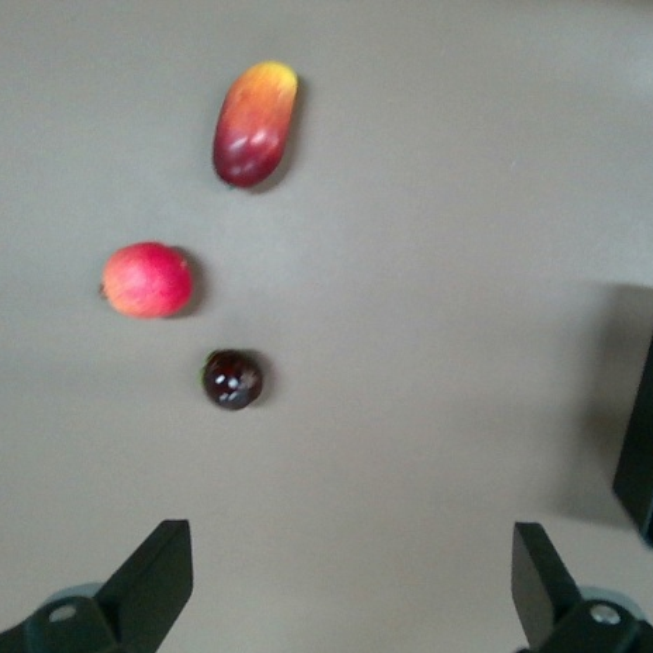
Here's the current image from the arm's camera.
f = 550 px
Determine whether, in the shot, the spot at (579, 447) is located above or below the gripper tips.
Above.
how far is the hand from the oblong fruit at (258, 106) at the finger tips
Approx. 44 cm.
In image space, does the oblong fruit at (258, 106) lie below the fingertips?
No.
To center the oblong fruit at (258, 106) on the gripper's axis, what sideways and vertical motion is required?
11 cm to the left; 25 cm up.
